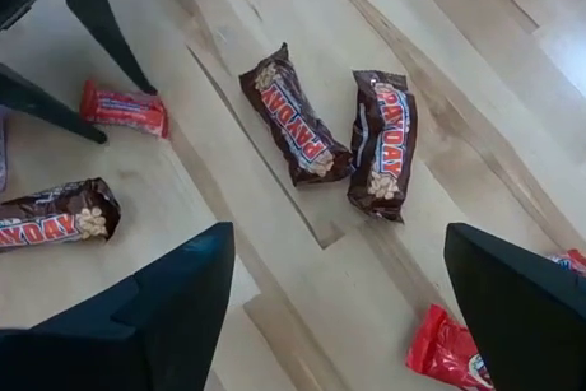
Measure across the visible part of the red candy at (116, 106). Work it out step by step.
True size ≈ 5.4 cm
Opposite edges: (82, 99), (167, 118)
Size in pixels = √((167 − 82)² + (118 − 99)²) = 87 px
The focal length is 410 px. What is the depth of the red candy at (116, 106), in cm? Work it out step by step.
Distance from the camera = focal length × true size / size in pixels = 410 × 5.4 / 87 = 25.4 cm
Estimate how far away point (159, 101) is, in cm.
26.8
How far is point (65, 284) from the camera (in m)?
0.234
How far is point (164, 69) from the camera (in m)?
0.278
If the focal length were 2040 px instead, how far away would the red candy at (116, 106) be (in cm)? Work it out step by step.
Distance from the camera = focal length × true size / size in pixels = 2040 × 5.4 / 87 = 126.6 cm
